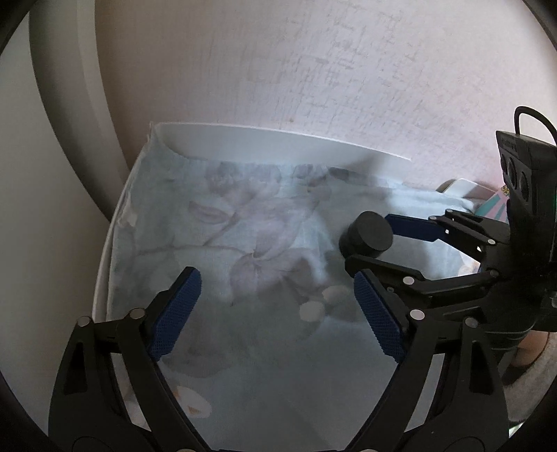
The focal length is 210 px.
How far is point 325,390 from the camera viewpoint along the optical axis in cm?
11.0

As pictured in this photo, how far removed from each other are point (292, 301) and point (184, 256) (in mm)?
85

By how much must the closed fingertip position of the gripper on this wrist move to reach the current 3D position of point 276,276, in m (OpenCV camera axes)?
(0.001, 0.003, 0.021)

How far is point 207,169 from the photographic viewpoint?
0.650ft

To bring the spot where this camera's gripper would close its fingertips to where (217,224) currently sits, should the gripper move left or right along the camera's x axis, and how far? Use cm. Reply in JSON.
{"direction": "left", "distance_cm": 4.5}

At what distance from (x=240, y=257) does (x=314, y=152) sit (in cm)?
13.6

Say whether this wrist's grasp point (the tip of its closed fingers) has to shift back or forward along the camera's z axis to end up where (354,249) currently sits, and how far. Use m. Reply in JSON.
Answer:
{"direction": "forward", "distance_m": 0.031}

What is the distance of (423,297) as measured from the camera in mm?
102

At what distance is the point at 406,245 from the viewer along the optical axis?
0.195 meters

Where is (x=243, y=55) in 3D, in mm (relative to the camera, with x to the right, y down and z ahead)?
(-25, -130, 125)

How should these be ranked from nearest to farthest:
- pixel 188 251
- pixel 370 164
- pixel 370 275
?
pixel 370 275 < pixel 188 251 < pixel 370 164

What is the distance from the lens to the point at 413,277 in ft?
0.385

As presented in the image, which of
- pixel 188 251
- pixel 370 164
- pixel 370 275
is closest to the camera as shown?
pixel 370 275

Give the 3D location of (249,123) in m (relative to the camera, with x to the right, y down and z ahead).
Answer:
(-0.025, -0.094, 0.184)

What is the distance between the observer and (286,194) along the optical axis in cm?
19.8

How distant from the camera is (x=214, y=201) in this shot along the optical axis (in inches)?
6.80

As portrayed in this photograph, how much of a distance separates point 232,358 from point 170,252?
0.087 m

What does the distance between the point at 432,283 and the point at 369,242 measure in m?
0.059

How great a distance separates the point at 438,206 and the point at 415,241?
12.0 centimetres

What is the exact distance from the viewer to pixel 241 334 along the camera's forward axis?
12.7 cm

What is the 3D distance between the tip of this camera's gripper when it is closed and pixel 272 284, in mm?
20

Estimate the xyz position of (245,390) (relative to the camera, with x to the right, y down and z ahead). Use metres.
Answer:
(-0.020, 0.107, 0.105)

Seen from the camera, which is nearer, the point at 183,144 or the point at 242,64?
the point at 242,64

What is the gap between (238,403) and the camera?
9.9 cm

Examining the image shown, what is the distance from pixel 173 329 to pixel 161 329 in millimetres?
12

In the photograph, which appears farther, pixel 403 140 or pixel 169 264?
pixel 403 140

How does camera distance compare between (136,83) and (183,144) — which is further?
(183,144)
